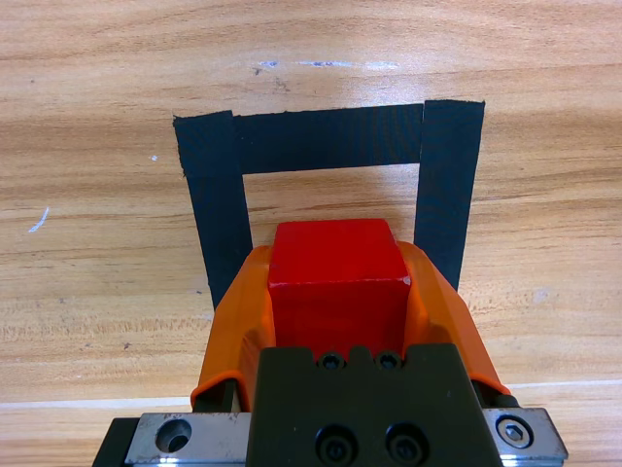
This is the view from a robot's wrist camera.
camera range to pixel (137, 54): 0.118m
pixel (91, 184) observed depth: 0.136m
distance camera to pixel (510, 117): 0.126m
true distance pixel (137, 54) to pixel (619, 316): 0.213m
